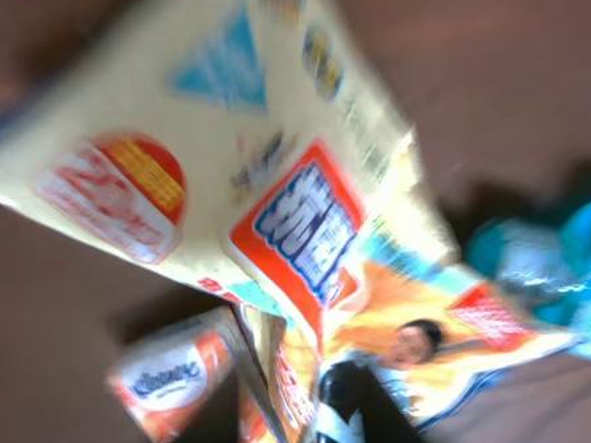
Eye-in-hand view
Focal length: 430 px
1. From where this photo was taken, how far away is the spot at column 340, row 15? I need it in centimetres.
17.8 cm
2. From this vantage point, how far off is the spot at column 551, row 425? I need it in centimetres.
22.9 cm
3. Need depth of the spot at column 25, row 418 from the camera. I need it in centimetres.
20.5 cm
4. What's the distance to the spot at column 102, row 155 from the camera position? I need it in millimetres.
117 mm
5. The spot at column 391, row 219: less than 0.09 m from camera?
no
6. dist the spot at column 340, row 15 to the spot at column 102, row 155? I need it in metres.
0.116 m
